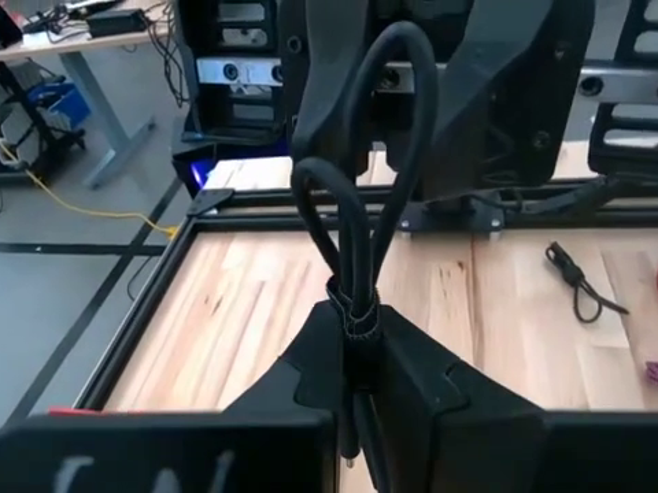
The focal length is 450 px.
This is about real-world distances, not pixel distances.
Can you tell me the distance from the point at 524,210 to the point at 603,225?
90mm

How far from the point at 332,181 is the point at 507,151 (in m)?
0.064

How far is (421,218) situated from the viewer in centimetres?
56.6

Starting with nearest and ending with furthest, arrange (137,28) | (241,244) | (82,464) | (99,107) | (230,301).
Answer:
(82,464)
(230,301)
(241,244)
(137,28)
(99,107)

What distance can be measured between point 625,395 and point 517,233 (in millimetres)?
217

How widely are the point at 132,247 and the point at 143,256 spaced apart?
113mm

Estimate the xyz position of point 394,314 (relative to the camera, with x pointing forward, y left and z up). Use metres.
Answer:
(0.098, -0.014, -0.015)

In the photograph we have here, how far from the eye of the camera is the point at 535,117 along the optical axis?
12.3 centimetres

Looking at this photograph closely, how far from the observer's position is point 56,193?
2.566 metres

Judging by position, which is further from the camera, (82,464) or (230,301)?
(230,301)

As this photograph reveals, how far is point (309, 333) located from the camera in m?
0.087

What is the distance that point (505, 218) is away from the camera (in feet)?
1.790

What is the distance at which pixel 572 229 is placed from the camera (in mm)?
537

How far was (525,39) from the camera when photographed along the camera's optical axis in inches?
4.25

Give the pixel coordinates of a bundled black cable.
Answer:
(355, 234)

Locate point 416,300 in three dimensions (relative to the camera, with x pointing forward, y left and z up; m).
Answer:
(0.505, -0.098, -0.061)

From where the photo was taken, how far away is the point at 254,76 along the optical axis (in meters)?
0.159

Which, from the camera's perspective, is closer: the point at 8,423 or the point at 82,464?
the point at 82,464
